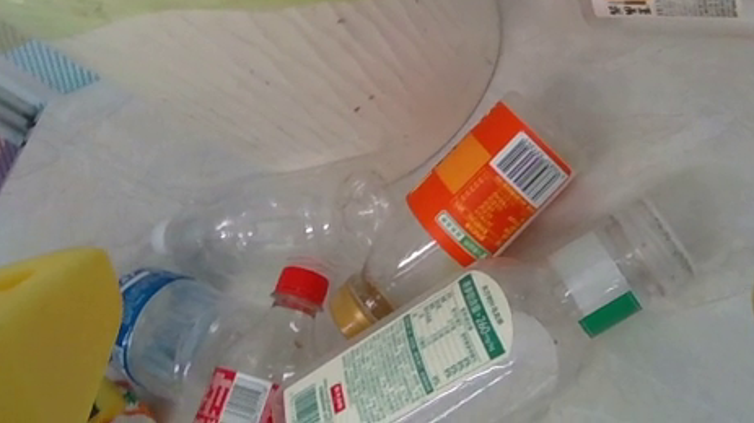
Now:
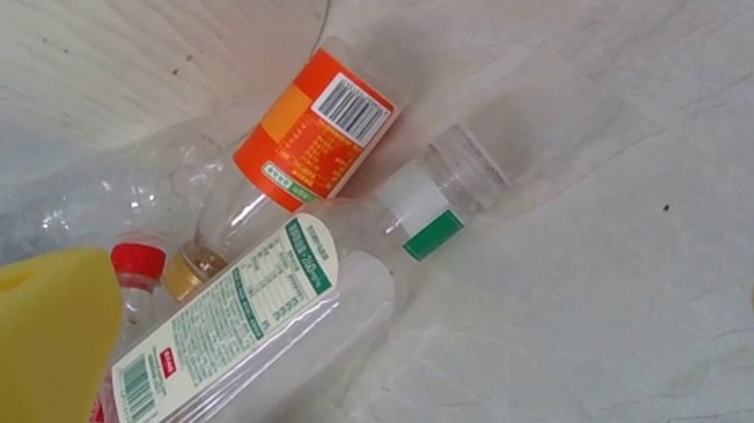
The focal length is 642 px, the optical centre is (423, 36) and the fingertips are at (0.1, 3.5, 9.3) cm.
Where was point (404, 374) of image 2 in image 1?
out of view
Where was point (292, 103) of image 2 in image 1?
[470, 155]
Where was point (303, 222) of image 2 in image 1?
[478, 280]
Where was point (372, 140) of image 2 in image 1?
[545, 202]
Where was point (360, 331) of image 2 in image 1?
[525, 400]
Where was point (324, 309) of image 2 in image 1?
[496, 375]
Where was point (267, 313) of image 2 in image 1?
[438, 368]
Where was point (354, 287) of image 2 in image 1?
[526, 357]
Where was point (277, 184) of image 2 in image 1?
[449, 235]
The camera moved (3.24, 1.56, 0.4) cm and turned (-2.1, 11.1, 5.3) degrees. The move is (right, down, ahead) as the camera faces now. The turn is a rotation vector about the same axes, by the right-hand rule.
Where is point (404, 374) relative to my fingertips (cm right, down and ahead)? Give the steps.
Match in image 1: out of view, so can't triangulate
Depth ≈ 29.7 cm
Right of the camera ≈ -0.9 cm
Down from the camera ≈ 15.8 cm
From the fingertips = (right, down, depth) − fingertips = (-0.9, 15.8, 29.7) − (0.1, 3.5, 9.3) = (-1.0, 12.3, 20.4) cm
Would closing now pinch that exact spot? no
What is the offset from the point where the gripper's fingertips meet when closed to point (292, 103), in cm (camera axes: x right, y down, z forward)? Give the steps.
Match in image 1: (470, 155)
Lens distortion: small
Corrected for the turn = (470, 155) rotated by (2.1, -11.1, -5.3) degrees = (355, 132)
Shift in x = 355 − 292 = 63 px
Pixels from centre = 355 − 423 = -68 px
Depth = (focal length × move right − pixels from centre × move ahead) / shift = (642 × 3.24 − (-68) × 0.4) / 63 = (2080.08 − (-27.2)) / 63 = 2107.28 / 63 = 33.4 cm
Right of the camera = (x − centre x) × depth / focal length = (292 − 423) × 33.4 / 642 = -6.8 cm
Down from the camera = (y − centre y) × depth / focal length = (103 − 36) × 33.4 / 642 = 3.5 cm
From the fingertips = (right, down, depth) − fingertips = (-6.8, 3.5, 33.4) − (0.1, 3.5, 9.3) = (-6.9, 0.0, 24.1) cm
Would closing now pinch that exact spot? no
